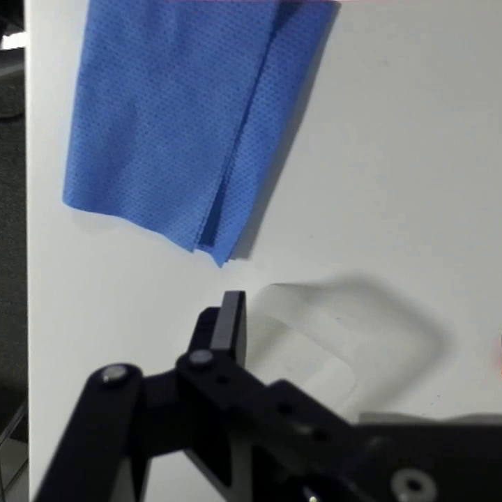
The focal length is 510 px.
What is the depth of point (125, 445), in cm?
9.0
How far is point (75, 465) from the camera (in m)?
0.085
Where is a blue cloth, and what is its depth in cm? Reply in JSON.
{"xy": [194, 67], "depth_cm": 31.2}
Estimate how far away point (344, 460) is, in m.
0.082
